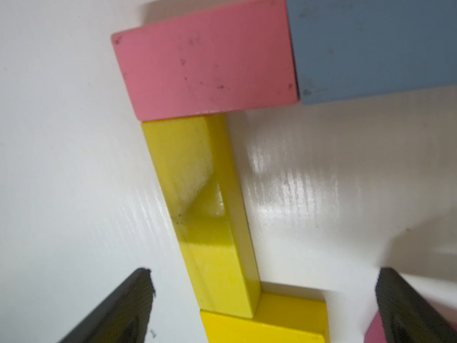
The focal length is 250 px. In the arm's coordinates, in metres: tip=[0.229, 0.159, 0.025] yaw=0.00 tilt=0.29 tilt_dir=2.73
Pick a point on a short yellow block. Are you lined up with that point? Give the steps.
Short yellow block: pixel (271, 335)
Going straight down, the gripper lands at: (273, 248)
Error right in the picture ≈ 0.003 m
Error up in the picture ≈ -0.034 m
Picture right, in the arm's axes = (cos(yaw), sin(yaw)) = (cos(0.00), sin(0.00)) = (1.000, 0.000)
Picture up, in the arm's axes = (-sin(yaw), cos(yaw)) = (0.000, 1.000)
Move = error right × picture right + error up × picture up = 0.003 × (1.000, 0.000) + (-0.034) × (0.000, 1.000) = (0.003, -0.034) m
Goal = tip + move = (0.229, 0.159) + (0.003, -0.034) = (0.232, 0.125) m
Distance to move = √(0.003² + (-0.034)²) = 0.034 m
Lined up (within 0.02 m)? 0.034 ≥ 0.02, so no
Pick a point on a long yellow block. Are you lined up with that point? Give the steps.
Long yellow block: pixel (209, 218)
Going straight down, the gripper lands at: (273, 248)
Error right in the picture ≈ -0.024 m
Error up in the picture ≈ 0.019 m
Picture right, in the arm's axes = (cos(yaw), sin(yaw)) = (cos(0.00), sin(0.00)) = (1.000, 0.000)
Picture up, in the arm's axes = (-sin(yaw), cos(yaw)) = (0.000, 1.000)
Move = error right × picture right + error up × picture up = -0.024 × (1.000, 0.000) + 0.019 × (0.000, 1.000) = (-0.024, 0.019) m
Goal = tip + move = (0.229, 0.159) + (-0.024, 0.019) = (0.205, 0.178) m
Distance to move = √((-0.024)² + 0.019²) = 0.031 m
Lined up (within 0.02 m)? 0.031 ≥ 0.02, so no
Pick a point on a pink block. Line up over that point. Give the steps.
Pink block: pixel (209, 60)
Going straight down, the gripper lands at: (273, 248)
Error right in the picture ≈ -0.018 m
Error up in the picture ≈ 0.076 m
Picture right, in the arm's axes = (cos(yaw), sin(yaw)) = (cos(0.00), sin(0.00)) = (1.000, 0.000)
Picture up, in the arm's axes = (-sin(yaw), cos(yaw)) = (0.000, 1.000)
Move = error right × picture right + error up × picture up = -0.018 × (1.000, 0.000) + 0.076 × (0.000, 1.000) = (-0.018, 0.076) m
Goal = tip + move = (0.229, 0.159) + (-0.018, 0.076) = (0.211, 0.235) m
Distance to move = √((-0.018)² + 0.076²) = 0.078 m
Lined up to begin with (within 0.02 m)? 0.078 ≥ 0.02, so no
